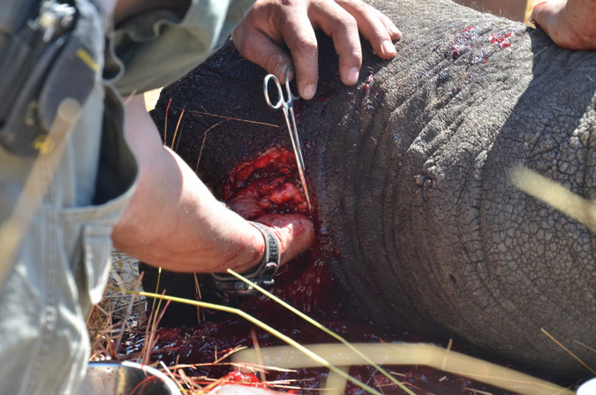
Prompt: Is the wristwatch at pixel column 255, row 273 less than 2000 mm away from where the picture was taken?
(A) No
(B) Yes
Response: B

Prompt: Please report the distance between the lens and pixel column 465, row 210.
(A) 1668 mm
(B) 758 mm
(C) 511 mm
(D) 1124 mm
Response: D

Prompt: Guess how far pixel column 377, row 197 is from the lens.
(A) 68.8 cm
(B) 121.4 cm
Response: B

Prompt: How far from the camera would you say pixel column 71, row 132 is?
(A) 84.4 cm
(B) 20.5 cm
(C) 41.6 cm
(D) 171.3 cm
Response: A

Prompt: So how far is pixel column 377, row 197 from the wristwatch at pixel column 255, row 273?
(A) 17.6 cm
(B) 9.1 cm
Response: A

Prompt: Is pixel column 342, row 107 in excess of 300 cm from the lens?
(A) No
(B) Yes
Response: A

